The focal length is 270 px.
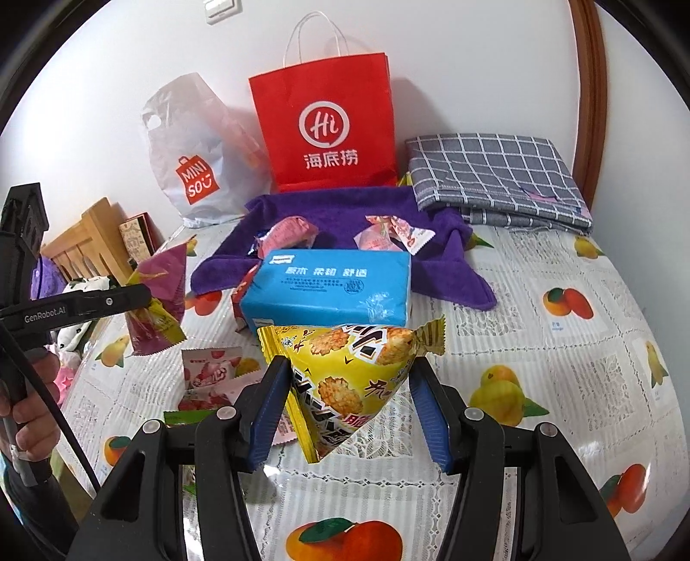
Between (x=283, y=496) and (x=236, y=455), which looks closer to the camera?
(x=236, y=455)

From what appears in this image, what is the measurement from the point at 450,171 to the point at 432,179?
54mm

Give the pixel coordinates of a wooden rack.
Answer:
[77, 250]

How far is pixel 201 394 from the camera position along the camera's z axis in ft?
0.68

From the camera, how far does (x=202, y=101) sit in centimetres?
32.2

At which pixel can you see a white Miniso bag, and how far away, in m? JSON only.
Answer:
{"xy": [194, 155], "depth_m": 0.377}

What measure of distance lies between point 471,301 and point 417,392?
0.20 meters

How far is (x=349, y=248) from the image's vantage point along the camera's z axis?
14.24 inches

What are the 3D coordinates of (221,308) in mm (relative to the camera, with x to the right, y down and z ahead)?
(-168, 19, 316)

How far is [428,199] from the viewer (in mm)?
356

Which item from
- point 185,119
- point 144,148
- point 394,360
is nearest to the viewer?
point 394,360

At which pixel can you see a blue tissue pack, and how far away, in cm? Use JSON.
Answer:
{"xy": [327, 289], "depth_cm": 22.8}

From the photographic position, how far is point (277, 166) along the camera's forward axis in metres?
0.44

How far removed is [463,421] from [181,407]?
0.25 m

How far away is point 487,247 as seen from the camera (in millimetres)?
336

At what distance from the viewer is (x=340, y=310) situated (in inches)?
8.43

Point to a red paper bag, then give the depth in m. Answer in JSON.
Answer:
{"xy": [327, 129], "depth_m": 0.376}

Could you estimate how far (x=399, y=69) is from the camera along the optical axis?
0.38 m

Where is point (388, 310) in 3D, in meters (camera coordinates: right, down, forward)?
(0.030, 0.013, 0.208)

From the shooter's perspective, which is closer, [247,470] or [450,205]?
[247,470]

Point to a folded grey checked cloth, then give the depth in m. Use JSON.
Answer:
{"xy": [491, 172], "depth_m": 0.393}

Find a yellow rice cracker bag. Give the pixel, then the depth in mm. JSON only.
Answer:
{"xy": [349, 370], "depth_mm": 89}

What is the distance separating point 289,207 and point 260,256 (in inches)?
6.97
